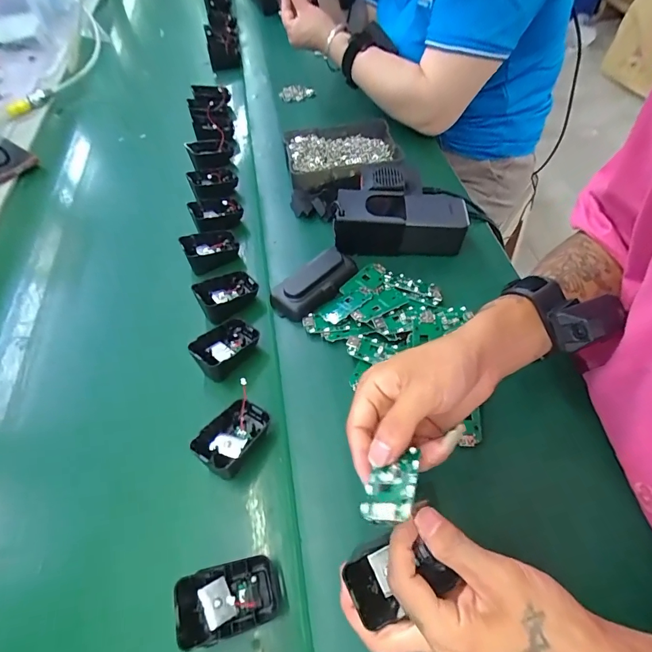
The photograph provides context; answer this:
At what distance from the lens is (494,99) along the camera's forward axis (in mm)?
670

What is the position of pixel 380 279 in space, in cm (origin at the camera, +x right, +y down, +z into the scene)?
(6.5, -5.5, 46.9)

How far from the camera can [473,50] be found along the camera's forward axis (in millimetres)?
569

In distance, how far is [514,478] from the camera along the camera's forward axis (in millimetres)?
333

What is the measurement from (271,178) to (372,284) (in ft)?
0.872

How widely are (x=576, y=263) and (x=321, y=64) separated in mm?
606

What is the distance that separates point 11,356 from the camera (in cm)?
44.9

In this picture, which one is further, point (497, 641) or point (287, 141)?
point (287, 141)

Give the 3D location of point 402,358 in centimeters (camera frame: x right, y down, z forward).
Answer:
(5.7, 2.4, 29.6)

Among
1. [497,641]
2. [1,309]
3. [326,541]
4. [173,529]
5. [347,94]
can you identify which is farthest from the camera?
[173,529]

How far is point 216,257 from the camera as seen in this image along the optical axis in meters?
0.493

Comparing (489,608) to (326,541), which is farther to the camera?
(326,541)

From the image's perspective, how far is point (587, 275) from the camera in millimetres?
345

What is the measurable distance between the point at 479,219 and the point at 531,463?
33.0cm

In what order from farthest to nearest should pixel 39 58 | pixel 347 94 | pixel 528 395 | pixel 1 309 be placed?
pixel 39 58 > pixel 347 94 > pixel 1 309 > pixel 528 395

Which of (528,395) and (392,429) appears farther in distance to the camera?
(528,395)

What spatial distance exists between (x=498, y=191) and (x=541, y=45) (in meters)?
0.232

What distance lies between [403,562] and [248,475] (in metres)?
0.175

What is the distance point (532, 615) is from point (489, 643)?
0.028 metres

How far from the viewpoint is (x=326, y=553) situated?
0.309m

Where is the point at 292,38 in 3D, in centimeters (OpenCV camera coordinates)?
(-5.5, -48.2, 66.0)

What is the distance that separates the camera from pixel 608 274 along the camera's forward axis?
35.1cm

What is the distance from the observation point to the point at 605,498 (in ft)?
1.030
